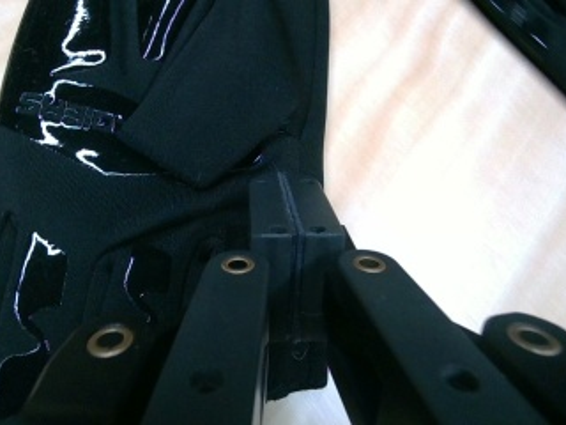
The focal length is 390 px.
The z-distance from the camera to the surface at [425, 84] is 151 millimetres.
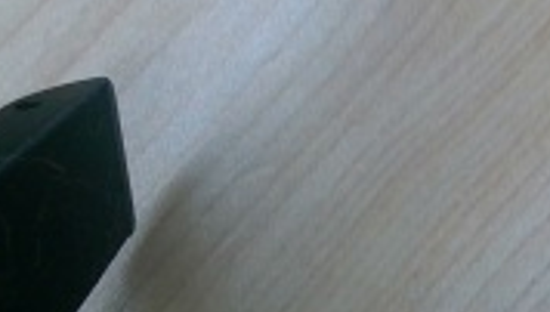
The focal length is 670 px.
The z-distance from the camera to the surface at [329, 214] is 104 millimetres.
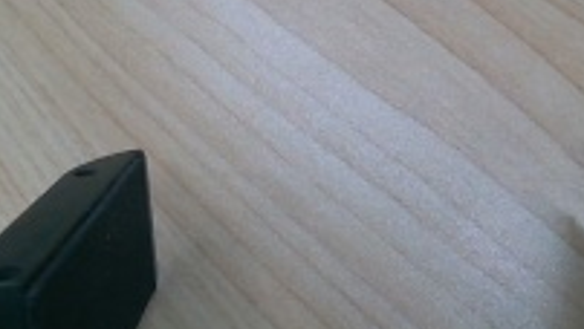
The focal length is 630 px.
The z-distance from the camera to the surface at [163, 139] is 116 millimetres.
